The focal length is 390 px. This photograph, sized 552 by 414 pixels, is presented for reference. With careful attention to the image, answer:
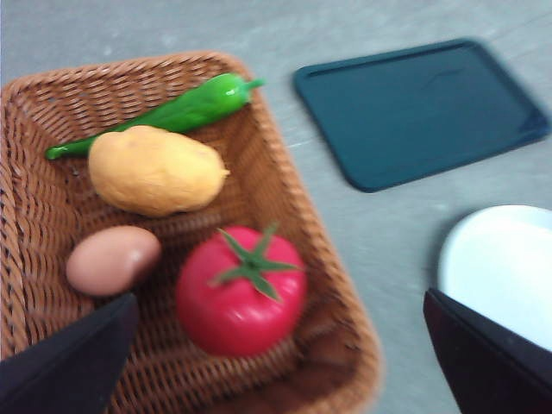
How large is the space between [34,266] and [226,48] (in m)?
0.303

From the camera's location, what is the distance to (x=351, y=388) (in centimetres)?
22.1

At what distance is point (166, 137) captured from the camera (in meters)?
0.280

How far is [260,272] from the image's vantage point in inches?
8.98

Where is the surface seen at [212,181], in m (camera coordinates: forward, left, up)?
(0.290, 0.052, 0.019)

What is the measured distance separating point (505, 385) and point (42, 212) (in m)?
0.285

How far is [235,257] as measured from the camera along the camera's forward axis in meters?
0.235

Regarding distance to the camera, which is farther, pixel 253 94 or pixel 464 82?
pixel 464 82

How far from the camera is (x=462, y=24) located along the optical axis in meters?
0.526

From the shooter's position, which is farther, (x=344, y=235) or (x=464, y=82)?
(x=464, y=82)

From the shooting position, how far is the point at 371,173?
37.2 centimetres

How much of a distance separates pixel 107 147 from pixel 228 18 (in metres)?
0.270

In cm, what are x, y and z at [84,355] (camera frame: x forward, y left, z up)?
(9.5, 4.8, -3.6)

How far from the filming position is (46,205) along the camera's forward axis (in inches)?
10.84

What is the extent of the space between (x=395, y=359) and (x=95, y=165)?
259mm

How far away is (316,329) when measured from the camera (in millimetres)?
265

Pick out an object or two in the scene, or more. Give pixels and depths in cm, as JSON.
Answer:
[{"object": "green pepper", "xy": [173, 113], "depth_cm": 31.6}, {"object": "red tomato", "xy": [242, 292], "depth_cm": 22.1}, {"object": "brown egg", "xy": [113, 260], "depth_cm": 25.4}, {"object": "brown wicker basket", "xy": [43, 198], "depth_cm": 27.7}]

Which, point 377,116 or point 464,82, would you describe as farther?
point 464,82
